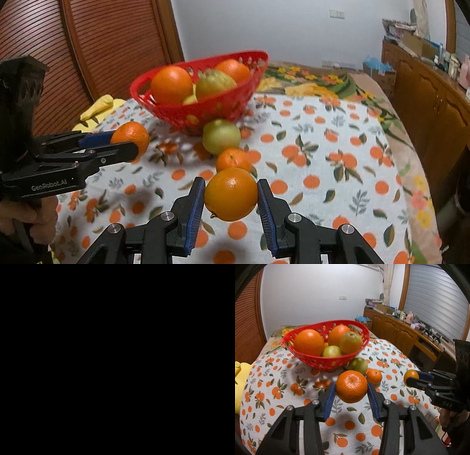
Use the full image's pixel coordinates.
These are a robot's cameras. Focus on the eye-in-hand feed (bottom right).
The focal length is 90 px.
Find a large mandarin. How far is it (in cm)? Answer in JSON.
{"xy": [351, 386], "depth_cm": 10.8}
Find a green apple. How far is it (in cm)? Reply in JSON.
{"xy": [358, 365], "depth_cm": 22.1}
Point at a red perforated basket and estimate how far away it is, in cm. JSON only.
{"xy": [329, 362], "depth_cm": 17.1}
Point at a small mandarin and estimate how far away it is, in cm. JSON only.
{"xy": [374, 376], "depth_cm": 21.9}
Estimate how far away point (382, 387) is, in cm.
23.0
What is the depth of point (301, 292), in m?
1.22
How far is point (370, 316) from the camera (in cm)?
186.9
